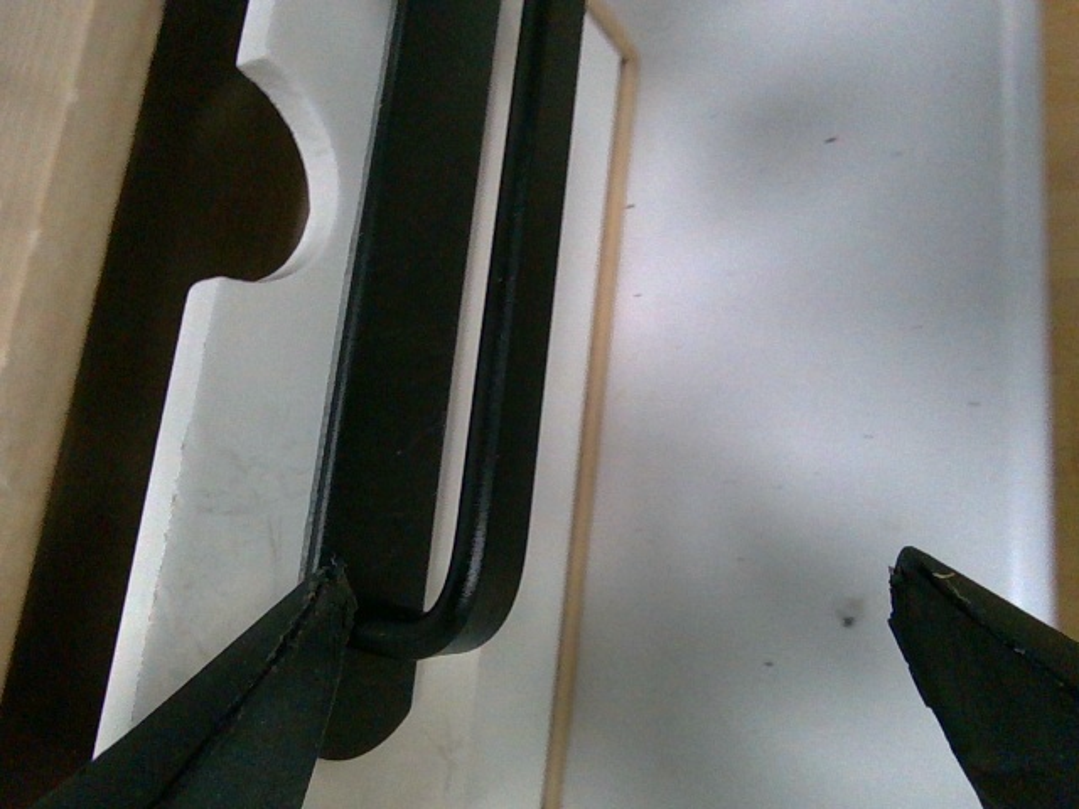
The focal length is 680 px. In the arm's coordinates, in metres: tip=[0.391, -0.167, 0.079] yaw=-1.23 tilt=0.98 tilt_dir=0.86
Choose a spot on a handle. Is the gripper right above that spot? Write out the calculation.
Handle: at (508, 337)
Where the gripper would land: (839, 590)
Offset right in the picture ≈ -0.015 m
Offset up in the picture ≈ 0.037 m
Picture right, in the arm's axes = (cos(yaw), sin(yaw)) = (cos(-1.23), sin(-1.23)) = (0.334, -0.942)
Picture up, in the arm's axes = (-sin(yaw), cos(yaw)) = (0.942, 0.334)
Move = offset right × picture right + offset up × picture up = -0.015 × (0.334, -0.942) + 0.037 × (0.942, 0.334) = (0.030, 0.026) m
Goal = tip + move = (0.391, -0.167) + (0.030, 0.026) = (0.421, -0.141) m
Length of the move = √(0.030² + 0.026²) = 0.040 m
Lined up (within 0.02 m)? 0.040 ≥ 0.02, so no
